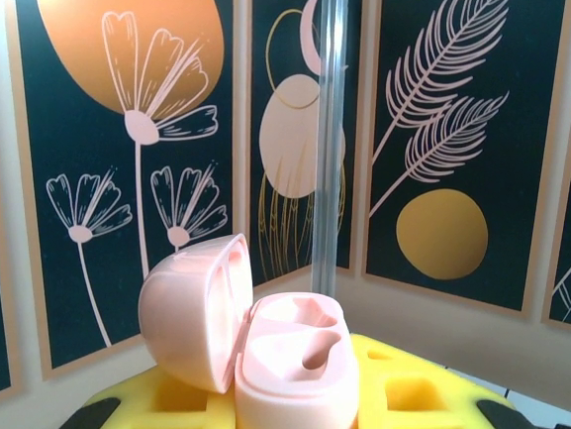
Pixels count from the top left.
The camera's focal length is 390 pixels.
> What is the distance between the camera and the pinkish-tan charging case at column 299, row 370? In cm, please. Say it as you would aloud.
seven centimetres
> I want to know how far the spot at column 82, row 175 is from the camera. In cm, please. Say it as you would aloud.
forty-eight centimetres
> Distance of the spot at column 326, row 211 from the lens? In cm, please. Say it as you would aloud.
eighty-nine centimetres
> What distance is the spot at column 32, row 219 from the camera at? In cm, please. Say it as you would aloud.
forty-five centimetres
> Does the spot at column 218, row 90 fall at a range of less than 90 centimetres from the camera?
yes
> Distance between the spot at column 326, row 211 and the pinkish-tan charging case at column 299, row 370 please
In cm, please. Say it as you would aloud.
eighty-three centimetres
> is the spot at column 173, row 246 further away than 30 centimetres from cam
yes
